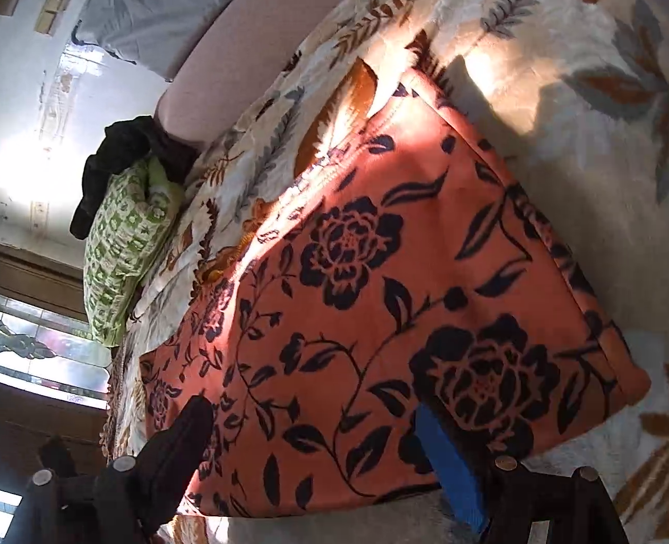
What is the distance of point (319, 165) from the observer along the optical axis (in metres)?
0.28

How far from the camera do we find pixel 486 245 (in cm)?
12.4

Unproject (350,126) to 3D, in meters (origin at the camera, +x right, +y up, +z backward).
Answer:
(0.018, 0.150, -0.304)

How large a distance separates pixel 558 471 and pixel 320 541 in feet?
0.49

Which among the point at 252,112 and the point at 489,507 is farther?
the point at 252,112

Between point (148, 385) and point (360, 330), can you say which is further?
point (148, 385)

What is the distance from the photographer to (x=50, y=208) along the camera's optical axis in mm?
890

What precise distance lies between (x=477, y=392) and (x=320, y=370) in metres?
0.09

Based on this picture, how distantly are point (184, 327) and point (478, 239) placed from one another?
36.6 cm

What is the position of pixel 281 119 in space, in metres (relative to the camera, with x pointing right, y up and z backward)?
(-0.072, 0.225, -0.423)

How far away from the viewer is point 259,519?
186mm

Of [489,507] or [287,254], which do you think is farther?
[287,254]

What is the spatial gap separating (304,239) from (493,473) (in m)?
0.20

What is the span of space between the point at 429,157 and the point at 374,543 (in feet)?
0.74

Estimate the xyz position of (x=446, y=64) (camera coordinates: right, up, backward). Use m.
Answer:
(0.102, 0.188, -0.227)

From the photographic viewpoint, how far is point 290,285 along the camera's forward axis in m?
0.23

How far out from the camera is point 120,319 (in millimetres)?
691

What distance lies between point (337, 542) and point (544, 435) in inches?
5.56

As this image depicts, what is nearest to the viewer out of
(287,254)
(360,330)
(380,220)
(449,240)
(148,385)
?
(449,240)

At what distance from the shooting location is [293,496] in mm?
147

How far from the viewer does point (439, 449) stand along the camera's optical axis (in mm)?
83

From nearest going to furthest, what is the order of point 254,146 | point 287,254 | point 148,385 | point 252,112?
point 287,254
point 148,385
point 254,146
point 252,112

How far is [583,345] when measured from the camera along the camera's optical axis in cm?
8.0
